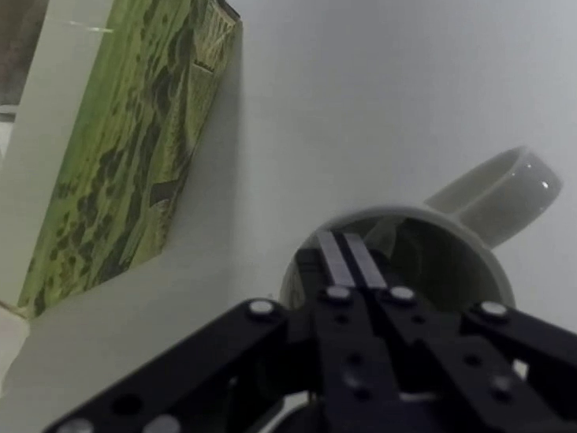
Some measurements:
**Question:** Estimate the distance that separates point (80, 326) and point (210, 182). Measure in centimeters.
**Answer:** 11.2 cm.

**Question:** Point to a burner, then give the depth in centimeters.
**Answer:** Not visible.

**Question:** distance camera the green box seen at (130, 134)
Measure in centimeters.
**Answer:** 20.3 cm.

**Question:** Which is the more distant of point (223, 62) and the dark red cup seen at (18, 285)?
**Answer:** Can't see any dark red cup.

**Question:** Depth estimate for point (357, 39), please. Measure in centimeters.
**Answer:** 27.6 cm.

